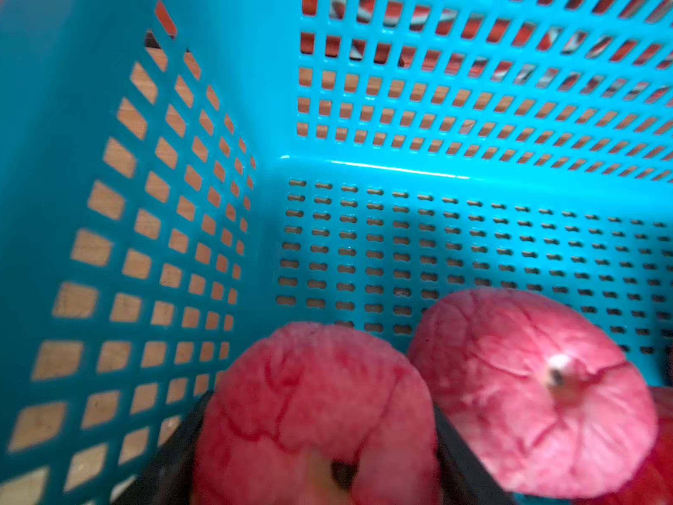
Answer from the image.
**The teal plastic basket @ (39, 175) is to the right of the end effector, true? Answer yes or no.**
No.

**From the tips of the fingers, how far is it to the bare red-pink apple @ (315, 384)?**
26 mm.

